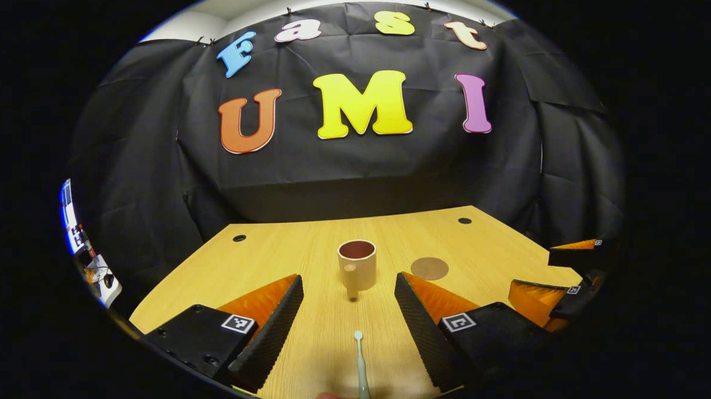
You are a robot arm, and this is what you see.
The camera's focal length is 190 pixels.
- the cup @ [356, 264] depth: 28 centimetres
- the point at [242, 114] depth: 55 centimetres
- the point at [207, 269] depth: 33 centimetres
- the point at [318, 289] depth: 31 centimetres
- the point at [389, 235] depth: 50 centimetres
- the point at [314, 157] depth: 58 centimetres
